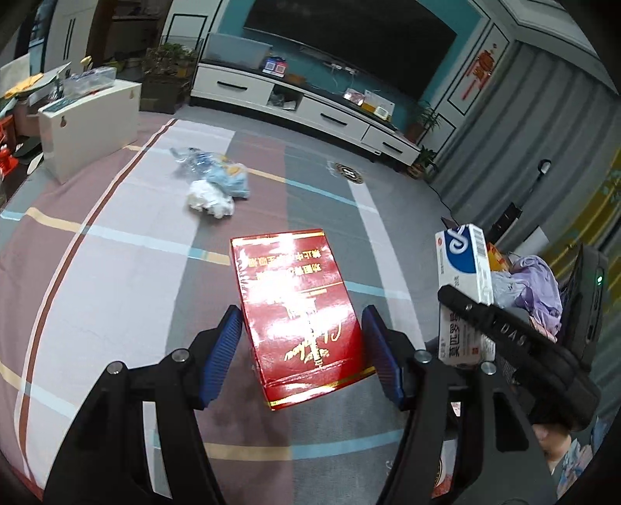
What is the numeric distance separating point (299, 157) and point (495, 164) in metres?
2.28

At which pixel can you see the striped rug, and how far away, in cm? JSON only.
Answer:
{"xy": [117, 272], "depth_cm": 20.1}

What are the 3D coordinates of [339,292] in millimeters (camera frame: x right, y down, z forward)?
(19, 21, 119)

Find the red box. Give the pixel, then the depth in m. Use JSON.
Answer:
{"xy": [299, 315], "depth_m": 0.108}

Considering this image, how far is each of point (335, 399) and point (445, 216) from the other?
2327 millimetres

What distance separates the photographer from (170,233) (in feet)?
0.86

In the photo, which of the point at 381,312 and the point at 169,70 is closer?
the point at 381,312

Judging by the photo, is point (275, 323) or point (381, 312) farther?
point (381, 312)

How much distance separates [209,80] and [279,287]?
1.88 metres

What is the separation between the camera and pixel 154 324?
0.19m

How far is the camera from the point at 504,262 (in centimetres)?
108.8

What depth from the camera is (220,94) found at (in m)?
1.44

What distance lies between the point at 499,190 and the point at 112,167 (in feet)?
8.40

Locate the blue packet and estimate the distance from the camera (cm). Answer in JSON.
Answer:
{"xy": [229, 181], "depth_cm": 30.8}

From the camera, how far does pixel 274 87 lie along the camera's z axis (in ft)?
4.88

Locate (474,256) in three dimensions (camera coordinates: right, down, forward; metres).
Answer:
(0.159, 0.006, 0.178)

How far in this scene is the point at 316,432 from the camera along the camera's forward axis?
181mm

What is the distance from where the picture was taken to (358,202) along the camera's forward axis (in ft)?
1.62

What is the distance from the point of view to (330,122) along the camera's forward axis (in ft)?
5.62

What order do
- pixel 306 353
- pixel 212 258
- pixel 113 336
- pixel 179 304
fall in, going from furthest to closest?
1. pixel 212 258
2. pixel 179 304
3. pixel 113 336
4. pixel 306 353
